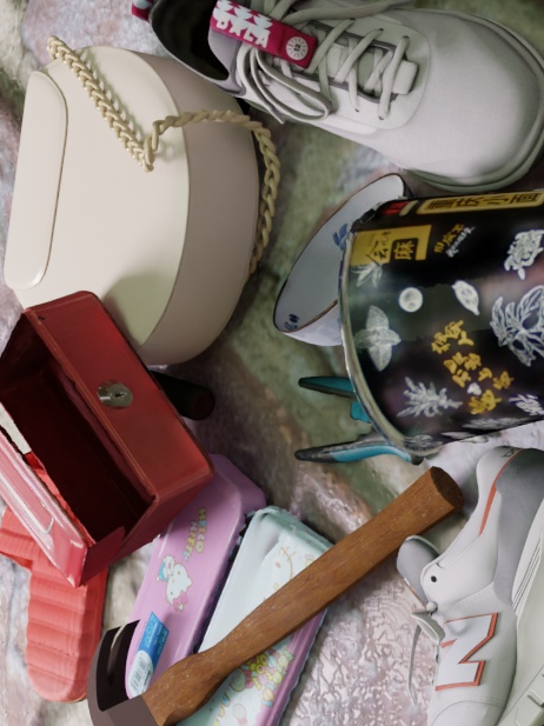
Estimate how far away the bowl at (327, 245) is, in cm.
62.9
